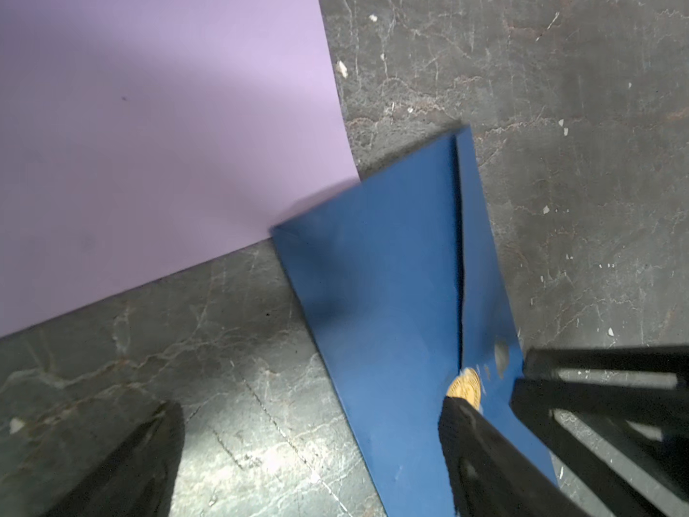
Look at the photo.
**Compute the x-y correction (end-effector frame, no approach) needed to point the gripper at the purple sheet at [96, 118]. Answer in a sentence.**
The planar move that aligns the end effector with the purple sheet is 57 mm to the left and 76 mm up.

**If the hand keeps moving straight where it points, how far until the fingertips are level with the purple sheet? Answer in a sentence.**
The gripper's remaining advance to be level with the purple sheet is 28 mm.

